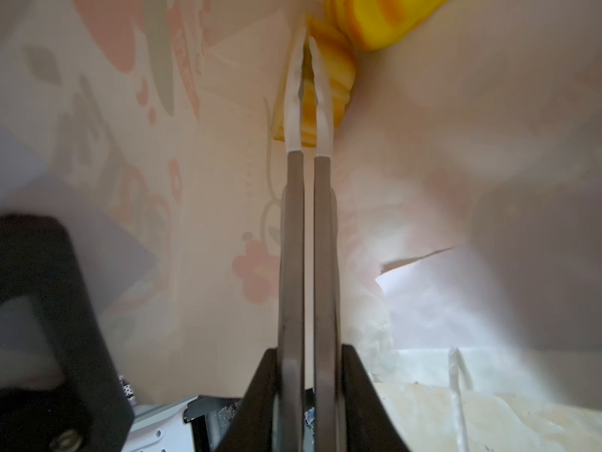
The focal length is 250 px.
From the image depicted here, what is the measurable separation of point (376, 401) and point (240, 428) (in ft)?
0.116

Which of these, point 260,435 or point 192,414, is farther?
point 192,414

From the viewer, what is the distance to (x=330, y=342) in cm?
8.2

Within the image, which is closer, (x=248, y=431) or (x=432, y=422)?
(x=248, y=431)

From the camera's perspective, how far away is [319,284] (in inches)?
3.45

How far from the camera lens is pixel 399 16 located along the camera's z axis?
0.460 ft

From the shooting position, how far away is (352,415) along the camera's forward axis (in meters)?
0.069

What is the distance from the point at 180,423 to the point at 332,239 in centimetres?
29.3

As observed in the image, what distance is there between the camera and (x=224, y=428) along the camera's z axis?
25.5cm

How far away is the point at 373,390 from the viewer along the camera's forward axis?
0.239 feet

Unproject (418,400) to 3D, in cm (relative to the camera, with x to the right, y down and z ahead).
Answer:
(9.4, 13.0, 20.3)

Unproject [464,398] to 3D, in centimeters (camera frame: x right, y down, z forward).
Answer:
(10.9, 10.7, 16.9)

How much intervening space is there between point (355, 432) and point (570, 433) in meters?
0.139

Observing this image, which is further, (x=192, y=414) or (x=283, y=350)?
(x=192, y=414)

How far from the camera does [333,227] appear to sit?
96 millimetres

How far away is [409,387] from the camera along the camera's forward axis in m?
0.208

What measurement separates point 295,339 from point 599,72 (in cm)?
15.2

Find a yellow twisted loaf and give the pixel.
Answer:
(333,82)
